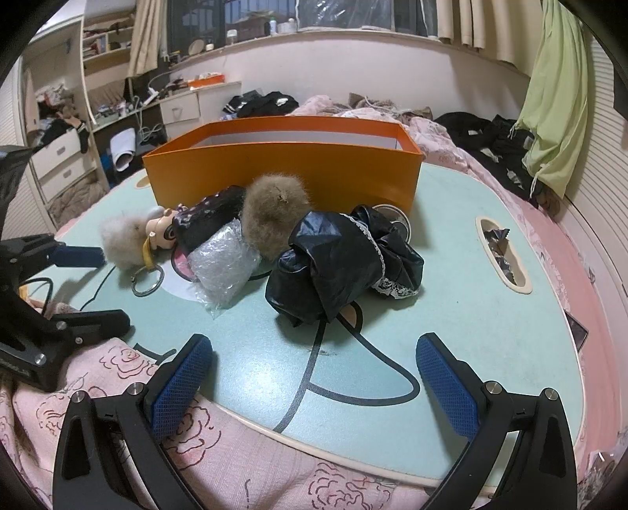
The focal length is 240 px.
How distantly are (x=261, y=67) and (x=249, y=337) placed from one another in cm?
162.5

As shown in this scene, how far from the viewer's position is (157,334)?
124 mm

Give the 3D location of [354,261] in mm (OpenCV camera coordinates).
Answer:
(19, -3, 115)

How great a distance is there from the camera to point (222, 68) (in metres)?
1.147

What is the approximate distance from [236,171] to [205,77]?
60.50 inches

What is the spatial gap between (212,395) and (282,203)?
0.384ft

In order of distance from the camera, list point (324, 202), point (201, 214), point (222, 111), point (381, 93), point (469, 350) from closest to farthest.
point (469, 350), point (201, 214), point (324, 202), point (381, 93), point (222, 111)

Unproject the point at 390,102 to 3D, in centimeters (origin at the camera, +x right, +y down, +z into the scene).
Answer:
(39.5, -85.4, 100.5)

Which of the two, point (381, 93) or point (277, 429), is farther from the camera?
point (381, 93)

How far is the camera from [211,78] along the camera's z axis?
1080mm

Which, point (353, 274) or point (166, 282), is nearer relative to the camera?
point (353, 274)

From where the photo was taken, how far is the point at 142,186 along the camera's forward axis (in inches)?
11.87

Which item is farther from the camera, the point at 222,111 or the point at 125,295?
the point at 222,111

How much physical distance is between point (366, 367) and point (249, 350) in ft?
0.201

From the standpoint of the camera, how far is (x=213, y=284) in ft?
0.448

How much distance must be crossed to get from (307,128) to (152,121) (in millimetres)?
1745

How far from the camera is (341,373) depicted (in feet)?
0.364

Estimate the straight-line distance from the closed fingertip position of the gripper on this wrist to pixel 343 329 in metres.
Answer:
0.015

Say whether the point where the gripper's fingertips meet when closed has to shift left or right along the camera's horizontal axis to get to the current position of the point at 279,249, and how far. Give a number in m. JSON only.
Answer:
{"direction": "left", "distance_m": 0.024}

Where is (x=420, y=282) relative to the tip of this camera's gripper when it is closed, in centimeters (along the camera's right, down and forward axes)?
(6.2, -2.7, 0.7)

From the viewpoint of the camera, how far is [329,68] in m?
1.002

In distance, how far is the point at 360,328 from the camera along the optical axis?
129 millimetres

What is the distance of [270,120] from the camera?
0.819ft

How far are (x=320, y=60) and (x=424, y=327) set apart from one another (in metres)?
1.457

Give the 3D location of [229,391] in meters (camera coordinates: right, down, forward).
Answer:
(-0.042, 0.061, 0.103)

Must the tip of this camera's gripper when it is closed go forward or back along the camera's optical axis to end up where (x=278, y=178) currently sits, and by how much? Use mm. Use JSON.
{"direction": "forward", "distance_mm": 24}

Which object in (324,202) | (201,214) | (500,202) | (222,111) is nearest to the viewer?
(201,214)
